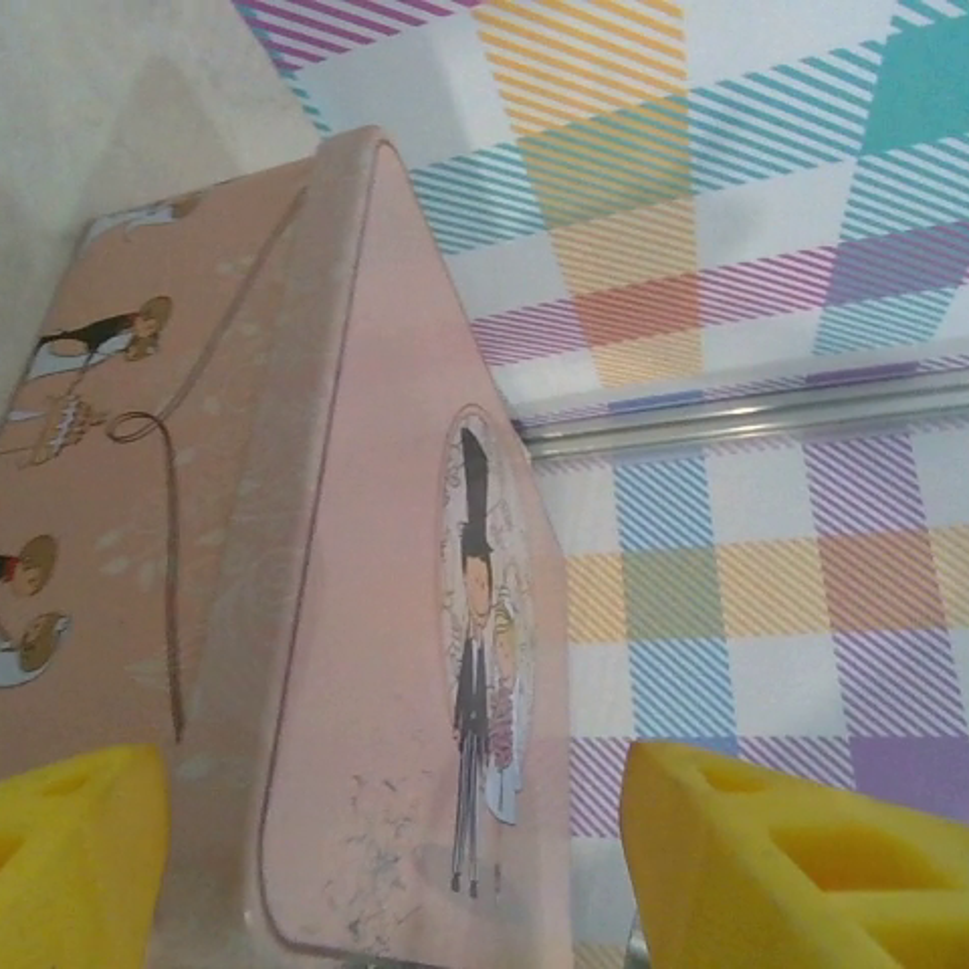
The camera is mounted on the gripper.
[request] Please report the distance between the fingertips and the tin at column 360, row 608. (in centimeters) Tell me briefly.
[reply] Right now, the tin at column 360, row 608 is 5.5 cm from the gripper tips.
